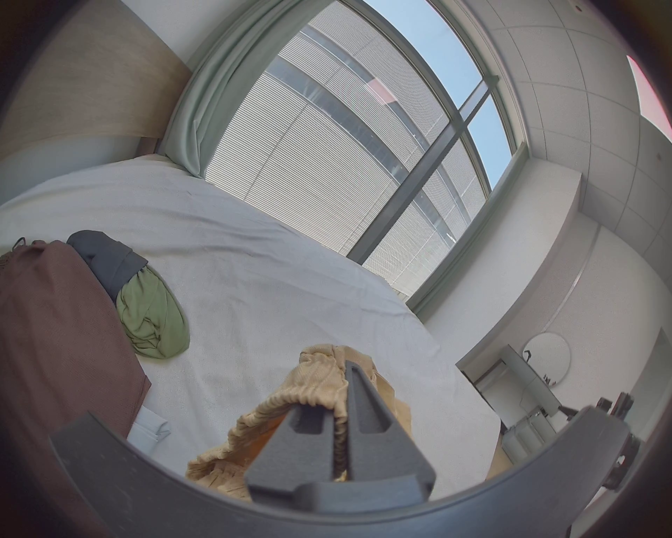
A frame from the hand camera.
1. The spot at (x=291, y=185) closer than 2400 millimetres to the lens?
yes
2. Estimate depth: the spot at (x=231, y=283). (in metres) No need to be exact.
About 0.39 metres.
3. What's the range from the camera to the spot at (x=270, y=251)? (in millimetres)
The spot at (x=270, y=251) sits about 660 millimetres away.
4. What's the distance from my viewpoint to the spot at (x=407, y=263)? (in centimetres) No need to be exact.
Close to 179 centimetres.
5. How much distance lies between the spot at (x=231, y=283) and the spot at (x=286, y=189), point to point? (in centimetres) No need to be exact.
Roughly 95 centimetres.
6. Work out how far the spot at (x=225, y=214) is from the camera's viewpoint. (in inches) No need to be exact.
Roughly 26 inches.
